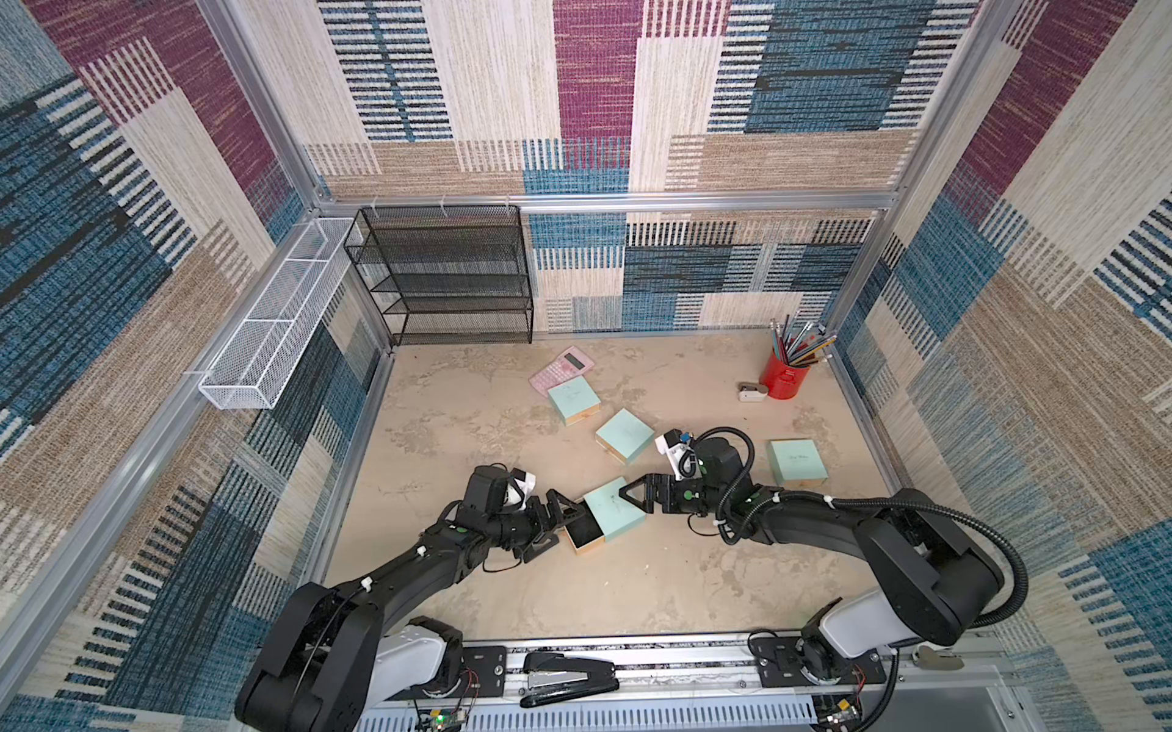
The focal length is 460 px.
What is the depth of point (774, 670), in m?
0.743
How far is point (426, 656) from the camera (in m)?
0.606
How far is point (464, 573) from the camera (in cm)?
63.2
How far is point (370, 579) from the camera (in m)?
0.482
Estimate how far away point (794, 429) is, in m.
1.043
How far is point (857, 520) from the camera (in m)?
0.512
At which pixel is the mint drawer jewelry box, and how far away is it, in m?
(798, 459), 0.959 m
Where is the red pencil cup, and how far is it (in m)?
(781, 380), 1.041 m
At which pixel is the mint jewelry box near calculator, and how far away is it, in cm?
(574, 401), 105.4 cm
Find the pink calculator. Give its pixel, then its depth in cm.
(572, 363), 114.7 cm
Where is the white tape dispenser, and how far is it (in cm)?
(752, 391), 108.6 cm
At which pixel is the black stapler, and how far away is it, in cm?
(549, 679), 73.6 cm
